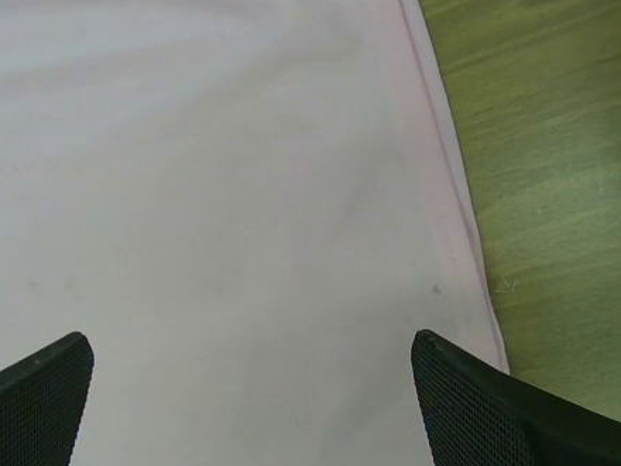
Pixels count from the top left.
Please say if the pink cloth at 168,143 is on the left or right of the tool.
Left
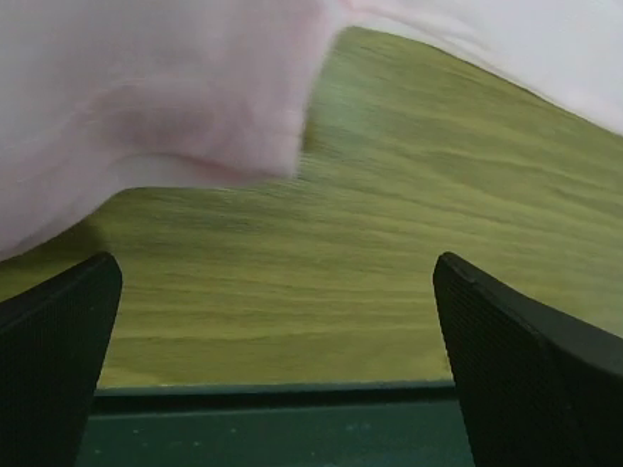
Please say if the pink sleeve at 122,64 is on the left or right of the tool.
Left
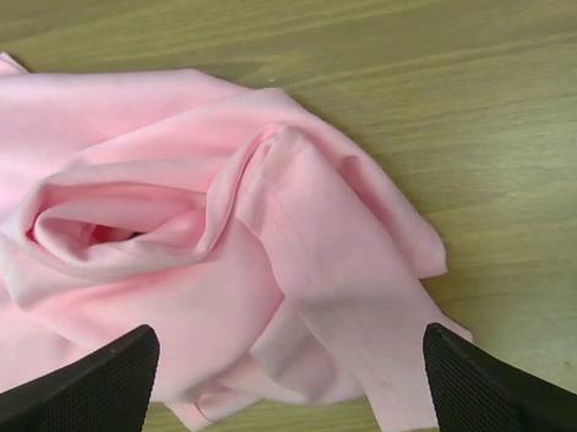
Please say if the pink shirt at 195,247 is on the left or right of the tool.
Left
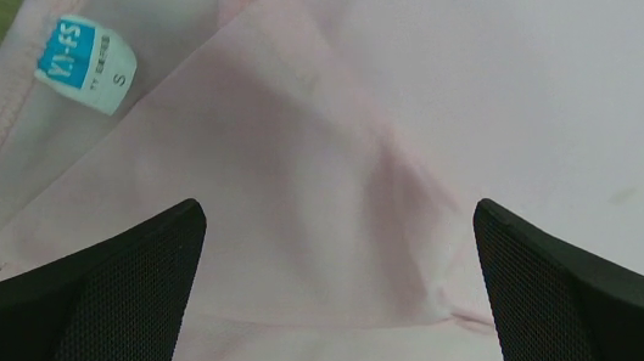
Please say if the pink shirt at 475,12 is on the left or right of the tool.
Right
